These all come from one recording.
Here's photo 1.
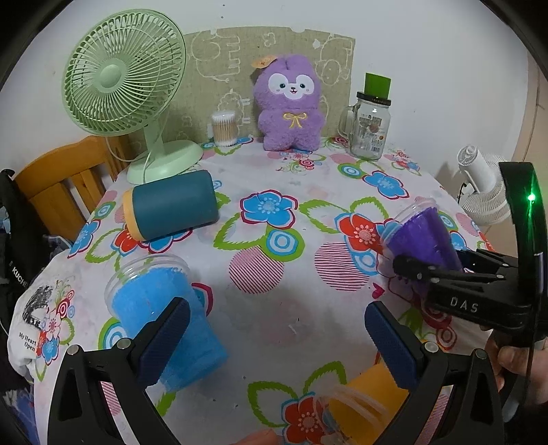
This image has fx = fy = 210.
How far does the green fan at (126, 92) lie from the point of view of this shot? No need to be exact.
18 cm
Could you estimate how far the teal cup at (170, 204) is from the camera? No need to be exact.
21 cm
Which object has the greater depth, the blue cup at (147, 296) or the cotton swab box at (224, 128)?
the cotton swab box
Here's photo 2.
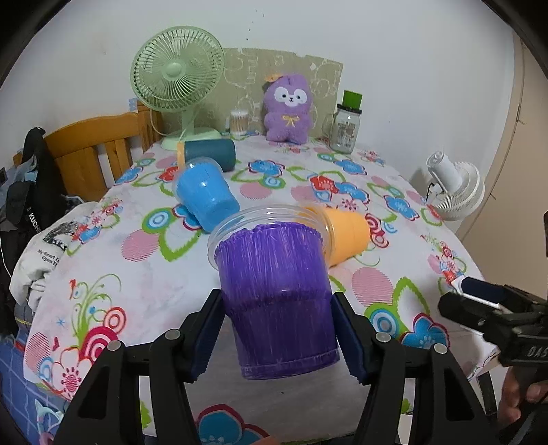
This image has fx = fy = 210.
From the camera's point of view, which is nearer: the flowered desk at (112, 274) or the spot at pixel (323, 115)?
the flowered desk at (112, 274)
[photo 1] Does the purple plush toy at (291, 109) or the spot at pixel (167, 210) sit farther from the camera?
the purple plush toy at (291, 109)
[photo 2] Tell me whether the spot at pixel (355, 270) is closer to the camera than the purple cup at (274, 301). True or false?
false
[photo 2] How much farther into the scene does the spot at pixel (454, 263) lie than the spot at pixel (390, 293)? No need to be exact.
5 cm
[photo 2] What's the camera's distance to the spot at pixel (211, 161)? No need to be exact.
27 cm
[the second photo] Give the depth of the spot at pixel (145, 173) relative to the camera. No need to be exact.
38 cm
